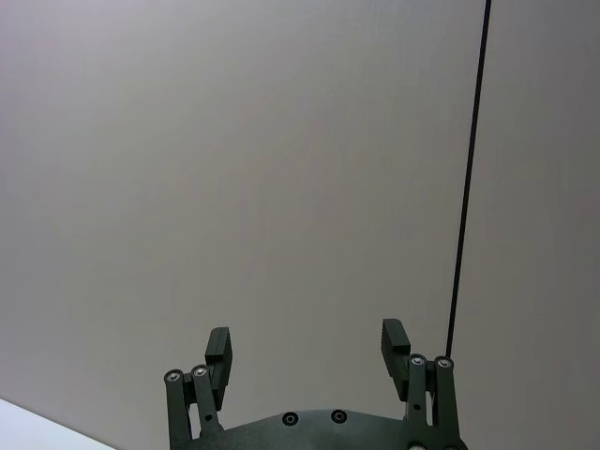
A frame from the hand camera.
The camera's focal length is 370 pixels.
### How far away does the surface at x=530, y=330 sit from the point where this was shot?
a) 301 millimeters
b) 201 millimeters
a

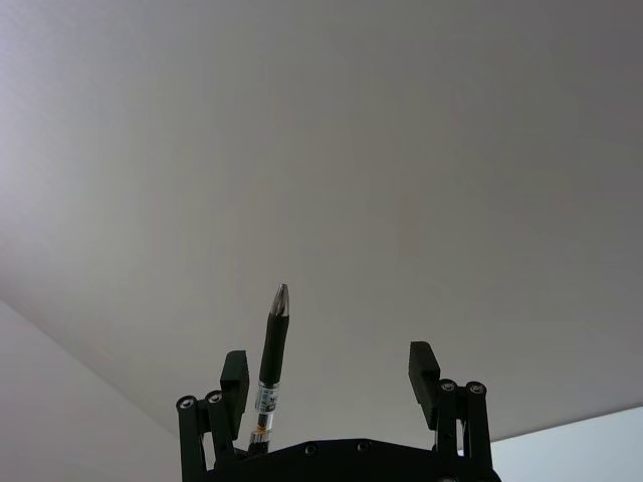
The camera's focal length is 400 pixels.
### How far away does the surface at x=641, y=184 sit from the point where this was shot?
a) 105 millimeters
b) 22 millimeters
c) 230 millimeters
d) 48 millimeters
c

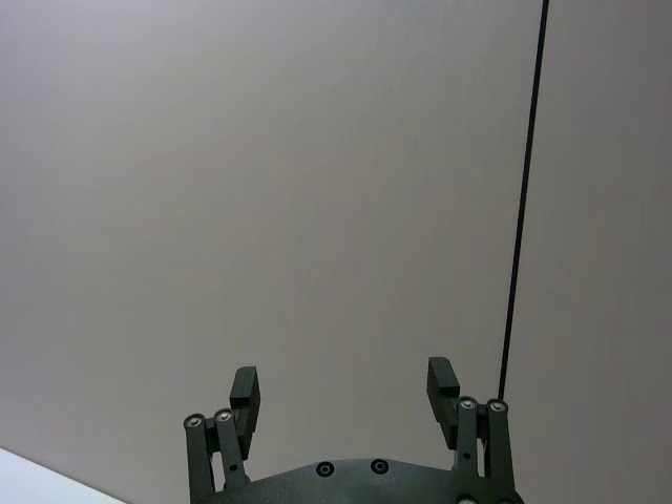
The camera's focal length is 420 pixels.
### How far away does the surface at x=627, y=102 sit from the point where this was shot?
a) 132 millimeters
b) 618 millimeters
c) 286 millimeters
c

